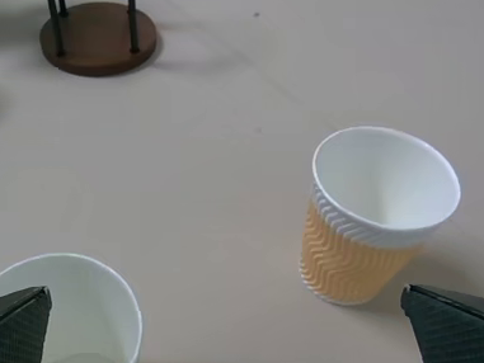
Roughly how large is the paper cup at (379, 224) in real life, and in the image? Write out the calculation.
Physical size ≈ 9.7 cm
Edge pixels: (370, 299), (392, 130)
Size in pixels = √((392 - 370)² + (299 - 130)²) = 170 px
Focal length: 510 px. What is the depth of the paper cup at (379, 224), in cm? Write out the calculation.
Depth = focal length × physical size / size in pixels = 510 × 9.7 / 170 = 29.1 cm
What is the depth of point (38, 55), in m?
0.440
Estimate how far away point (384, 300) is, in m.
0.307
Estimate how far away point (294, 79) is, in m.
0.429
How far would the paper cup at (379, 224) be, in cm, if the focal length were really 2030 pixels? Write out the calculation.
Depth = focal length × physical size / size in pixels = 2030 × 9.7 / 170 = 115.8 cm
